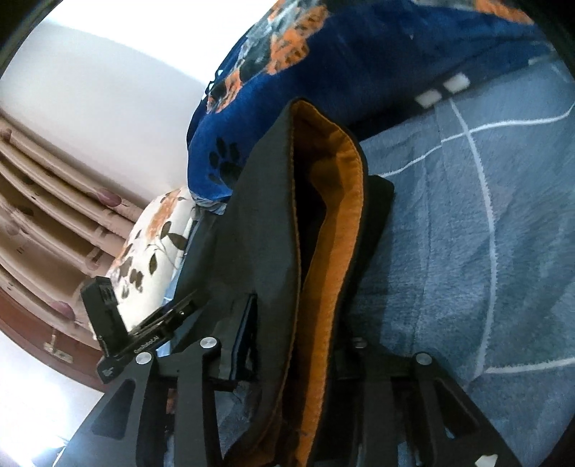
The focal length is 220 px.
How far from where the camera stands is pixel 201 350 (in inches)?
2.74

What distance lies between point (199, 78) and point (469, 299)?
52.1 centimetres

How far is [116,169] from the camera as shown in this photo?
2.241ft

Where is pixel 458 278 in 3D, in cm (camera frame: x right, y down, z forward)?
(6.5, 1.3, 6.5)

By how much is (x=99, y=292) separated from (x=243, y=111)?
258 mm

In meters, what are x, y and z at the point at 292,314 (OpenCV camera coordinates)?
(0.002, 0.026, 0.081)

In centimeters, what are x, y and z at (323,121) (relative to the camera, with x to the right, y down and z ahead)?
(1.8, -6.2, 9.8)

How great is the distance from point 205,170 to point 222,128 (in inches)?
3.43

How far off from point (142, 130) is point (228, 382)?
700 mm

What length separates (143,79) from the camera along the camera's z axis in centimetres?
33.1

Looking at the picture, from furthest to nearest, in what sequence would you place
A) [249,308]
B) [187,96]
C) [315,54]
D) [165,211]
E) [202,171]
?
[165,211] > [187,96] > [202,171] > [315,54] > [249,308]

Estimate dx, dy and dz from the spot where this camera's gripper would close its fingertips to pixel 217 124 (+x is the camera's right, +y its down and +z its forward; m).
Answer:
(-0.088, -0.188, 0.111)

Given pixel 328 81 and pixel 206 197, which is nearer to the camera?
pixel 328 81

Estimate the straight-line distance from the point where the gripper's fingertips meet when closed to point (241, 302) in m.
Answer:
0.04

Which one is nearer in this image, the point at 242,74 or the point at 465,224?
the point at 465,224

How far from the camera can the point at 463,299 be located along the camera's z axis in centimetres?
6.0

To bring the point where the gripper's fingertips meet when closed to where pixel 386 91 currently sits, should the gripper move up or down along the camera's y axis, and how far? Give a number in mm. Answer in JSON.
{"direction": "up", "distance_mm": 157}

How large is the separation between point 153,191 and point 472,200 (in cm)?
97.7

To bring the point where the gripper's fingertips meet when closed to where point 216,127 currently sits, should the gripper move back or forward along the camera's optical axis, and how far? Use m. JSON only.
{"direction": "forward", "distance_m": 0.116}

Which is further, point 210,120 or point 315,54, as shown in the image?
point 210,120

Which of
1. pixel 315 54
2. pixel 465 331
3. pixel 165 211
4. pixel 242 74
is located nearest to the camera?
pixel 465 331

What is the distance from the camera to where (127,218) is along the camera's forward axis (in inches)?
32.89

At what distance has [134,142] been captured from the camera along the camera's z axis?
0.54m

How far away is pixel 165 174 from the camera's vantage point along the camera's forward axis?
668 millimetres

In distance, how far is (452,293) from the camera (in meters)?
0.07

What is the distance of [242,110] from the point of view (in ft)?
0.66

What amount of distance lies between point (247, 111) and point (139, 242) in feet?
2.10
